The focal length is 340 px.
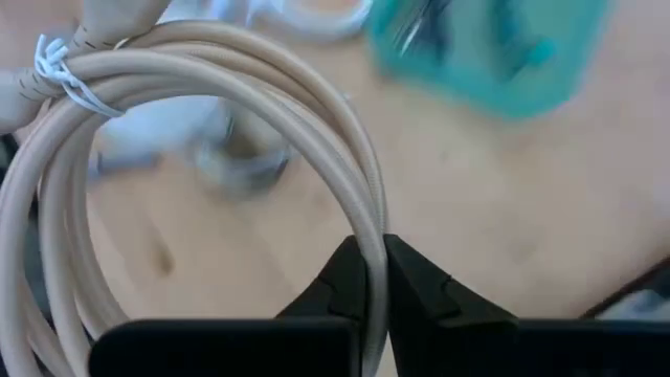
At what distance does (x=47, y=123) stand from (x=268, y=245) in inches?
10.13

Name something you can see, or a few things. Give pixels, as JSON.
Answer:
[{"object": "coiled beige cable", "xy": [274, 109]}]

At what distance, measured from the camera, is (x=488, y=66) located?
13.88 inches

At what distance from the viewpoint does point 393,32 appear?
36.3cm

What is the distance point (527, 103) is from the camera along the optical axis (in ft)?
1.129

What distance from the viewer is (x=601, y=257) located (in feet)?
1.040

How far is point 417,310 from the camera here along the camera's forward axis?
65 mm

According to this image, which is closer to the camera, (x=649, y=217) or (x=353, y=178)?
(x=353, y=178)

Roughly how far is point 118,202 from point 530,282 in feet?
1.392

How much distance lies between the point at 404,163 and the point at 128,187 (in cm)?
29.4

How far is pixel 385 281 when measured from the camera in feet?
0.286

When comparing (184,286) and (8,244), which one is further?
(184,286)

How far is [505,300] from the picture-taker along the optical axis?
12.53 inches

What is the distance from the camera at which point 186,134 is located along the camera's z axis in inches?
14.38

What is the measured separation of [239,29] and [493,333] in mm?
98

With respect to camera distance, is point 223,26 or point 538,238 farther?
point 538,238

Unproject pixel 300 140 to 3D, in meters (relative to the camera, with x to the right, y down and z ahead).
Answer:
(-0.009, -0.013, 0.088)

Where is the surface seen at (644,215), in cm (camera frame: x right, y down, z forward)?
(29.2, 2.4, 32.0)
